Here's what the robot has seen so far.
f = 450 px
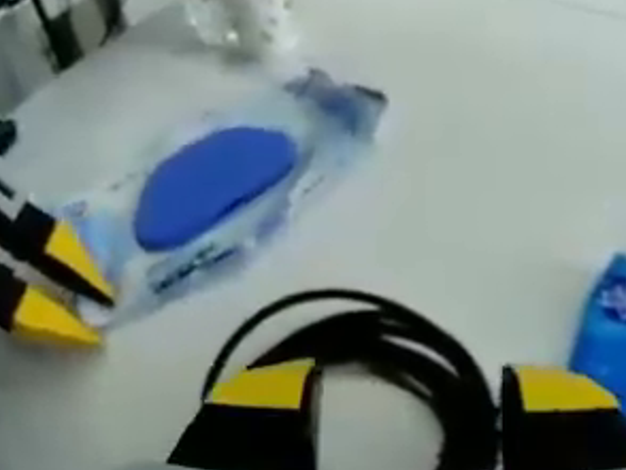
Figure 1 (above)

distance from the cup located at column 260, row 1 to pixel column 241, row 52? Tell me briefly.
Approximately 6.1 centimetres.
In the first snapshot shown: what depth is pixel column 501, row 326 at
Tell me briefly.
17.5 centimetres, roughly.
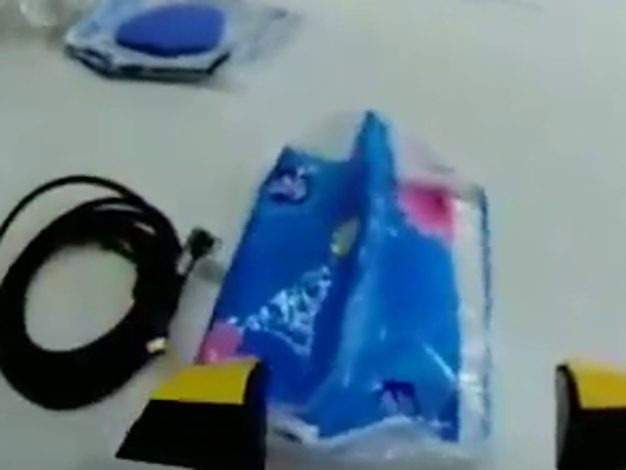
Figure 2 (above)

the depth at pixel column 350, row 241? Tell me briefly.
Its depth is about 16.9 centimetres.
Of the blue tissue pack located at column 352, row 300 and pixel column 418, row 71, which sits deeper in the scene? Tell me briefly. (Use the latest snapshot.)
Pixel column 418, row 71 is further.
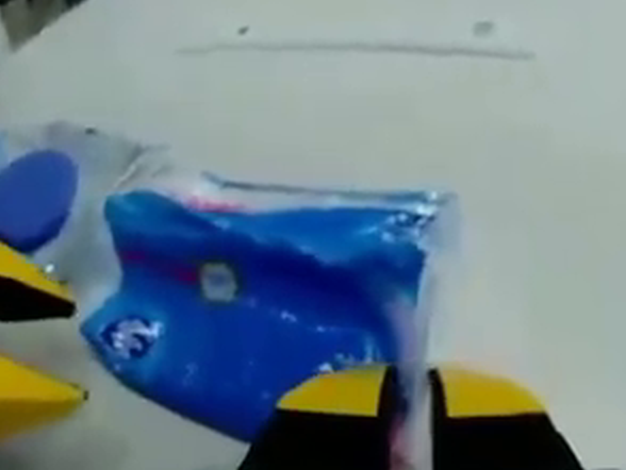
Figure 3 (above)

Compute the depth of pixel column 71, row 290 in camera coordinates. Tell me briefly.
20.3 centimetres or so.
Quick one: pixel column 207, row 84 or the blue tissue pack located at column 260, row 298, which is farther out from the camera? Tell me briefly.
Pixel column 207, row 84 is more distant.
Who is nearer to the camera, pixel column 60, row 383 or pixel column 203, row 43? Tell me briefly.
Pixel column 60, row 383 is closer to the camera.
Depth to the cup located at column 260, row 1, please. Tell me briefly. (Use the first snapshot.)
I'd estimate 33.6 centimetres.
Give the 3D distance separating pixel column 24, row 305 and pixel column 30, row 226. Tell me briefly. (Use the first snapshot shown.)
Around 4.4 centimetres, point to point.
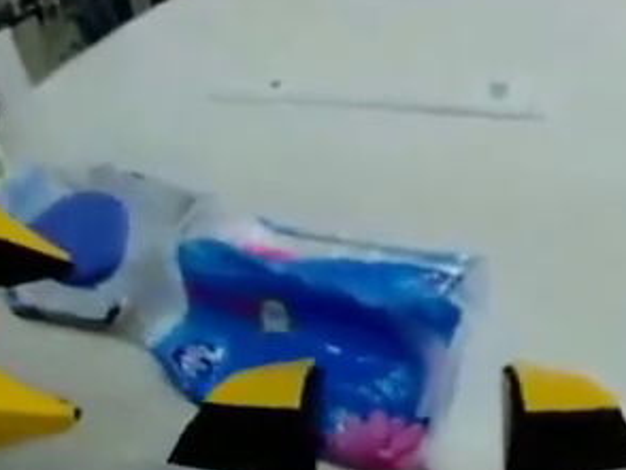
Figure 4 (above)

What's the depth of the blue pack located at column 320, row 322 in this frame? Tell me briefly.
Approximately 18.8 centimetres.
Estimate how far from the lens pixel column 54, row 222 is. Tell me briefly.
The camera is 29.8 centimetres from pixel column 54, row 222.
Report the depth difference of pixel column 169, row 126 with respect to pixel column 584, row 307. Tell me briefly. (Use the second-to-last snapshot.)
Pixel column 169, row 126 is 14.2 centimetres farther back.
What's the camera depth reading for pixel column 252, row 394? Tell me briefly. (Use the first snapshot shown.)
9.6 centimetres from the camera.
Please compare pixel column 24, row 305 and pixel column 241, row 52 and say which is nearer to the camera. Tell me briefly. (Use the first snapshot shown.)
Pixel column 24, row 305 is closest.
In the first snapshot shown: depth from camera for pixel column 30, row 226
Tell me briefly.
20.6 centimetres from the camera.
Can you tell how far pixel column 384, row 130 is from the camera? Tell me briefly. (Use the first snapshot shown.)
Its depth is about 27.6 centimetres.
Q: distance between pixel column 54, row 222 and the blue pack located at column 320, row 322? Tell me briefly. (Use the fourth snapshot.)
It comes to 22.9 centimetres.
